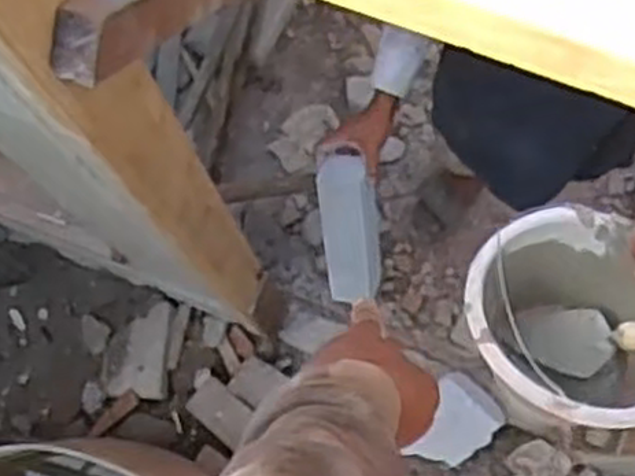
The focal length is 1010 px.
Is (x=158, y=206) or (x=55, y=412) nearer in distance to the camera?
(x=158, y=206)

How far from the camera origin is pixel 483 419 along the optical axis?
8.225ft

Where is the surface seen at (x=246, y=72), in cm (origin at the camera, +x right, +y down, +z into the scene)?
(-19.6, -45.8, 278.1)

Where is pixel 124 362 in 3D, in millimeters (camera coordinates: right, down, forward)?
(-513, 331, 2695)

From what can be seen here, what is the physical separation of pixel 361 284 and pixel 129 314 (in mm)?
1096

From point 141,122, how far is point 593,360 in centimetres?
57.7

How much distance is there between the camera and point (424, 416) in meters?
0.604

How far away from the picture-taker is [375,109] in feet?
5.572

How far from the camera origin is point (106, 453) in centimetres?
271.8

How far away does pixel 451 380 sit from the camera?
248.4 cm

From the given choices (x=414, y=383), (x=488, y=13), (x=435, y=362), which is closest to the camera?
(x=488, y=13)

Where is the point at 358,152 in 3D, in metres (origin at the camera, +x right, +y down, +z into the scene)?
(0.070, -0.145, 1.711)

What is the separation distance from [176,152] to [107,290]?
1.608m

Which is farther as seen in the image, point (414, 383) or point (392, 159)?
point (392, 159)

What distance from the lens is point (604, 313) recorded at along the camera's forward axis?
1.195m

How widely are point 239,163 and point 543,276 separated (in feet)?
5.813

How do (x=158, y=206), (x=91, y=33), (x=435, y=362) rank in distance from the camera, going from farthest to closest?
(x=435, y=362) > (x=158, y=206) > (x=91, y=33)

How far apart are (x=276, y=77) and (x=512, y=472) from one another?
124.6cm

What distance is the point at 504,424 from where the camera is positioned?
8.229 feet

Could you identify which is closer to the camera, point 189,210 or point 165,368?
point 189,210

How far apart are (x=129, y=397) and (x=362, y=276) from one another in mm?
1091

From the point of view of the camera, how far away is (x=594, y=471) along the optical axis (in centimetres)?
256.4

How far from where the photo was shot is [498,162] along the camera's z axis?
1.901 metres
